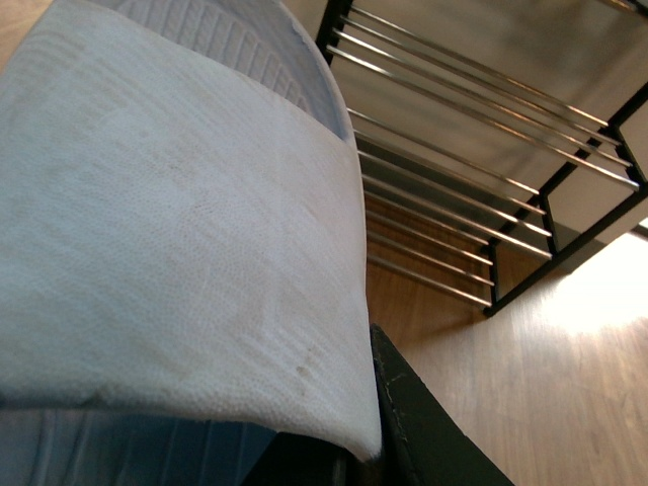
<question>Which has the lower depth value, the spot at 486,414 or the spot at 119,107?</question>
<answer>It's the spot at 119,107.</answer>
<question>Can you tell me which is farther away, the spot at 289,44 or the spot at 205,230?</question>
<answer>The spot at 289,44 lies farther out.</answer>
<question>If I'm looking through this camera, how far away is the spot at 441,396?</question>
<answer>The depth is 24.3 in.</answer>
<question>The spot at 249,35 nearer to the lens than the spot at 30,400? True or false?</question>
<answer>false</answer>
